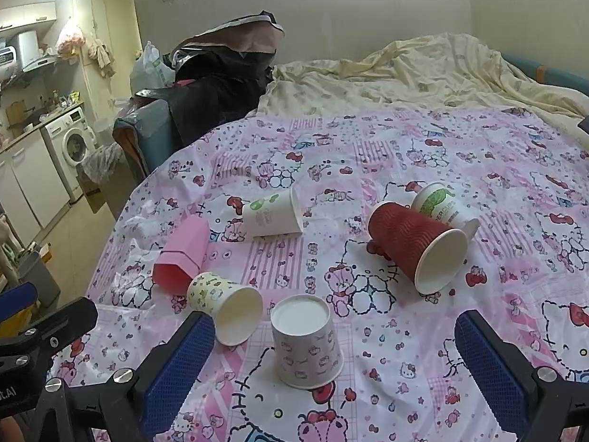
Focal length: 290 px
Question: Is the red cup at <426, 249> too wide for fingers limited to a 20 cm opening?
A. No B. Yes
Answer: A. No

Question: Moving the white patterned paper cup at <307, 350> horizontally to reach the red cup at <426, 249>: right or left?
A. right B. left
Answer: A. right

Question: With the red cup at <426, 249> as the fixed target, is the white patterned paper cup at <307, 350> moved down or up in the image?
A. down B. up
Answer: B. up

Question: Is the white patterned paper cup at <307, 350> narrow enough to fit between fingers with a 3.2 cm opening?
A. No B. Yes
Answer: A. No

